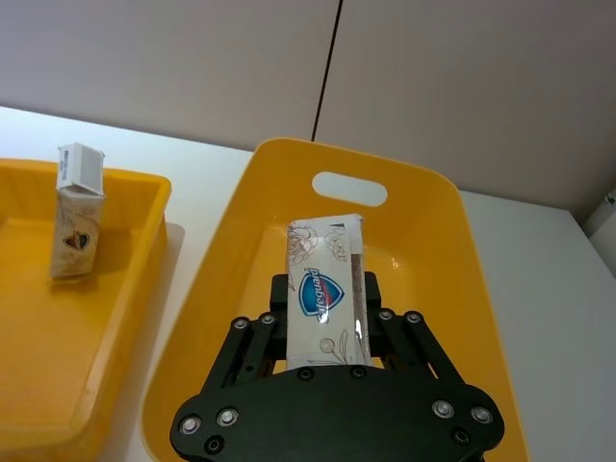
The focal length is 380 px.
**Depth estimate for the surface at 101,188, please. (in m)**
0.304 m.

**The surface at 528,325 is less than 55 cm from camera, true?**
yes

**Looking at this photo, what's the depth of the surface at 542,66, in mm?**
Depth: 426 mm.

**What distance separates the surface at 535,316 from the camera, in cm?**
The surface at 535,316 sits about 45.3 cm away.

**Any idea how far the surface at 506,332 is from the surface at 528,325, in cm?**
Approximately 3.7 cm.

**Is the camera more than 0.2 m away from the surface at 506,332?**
yes

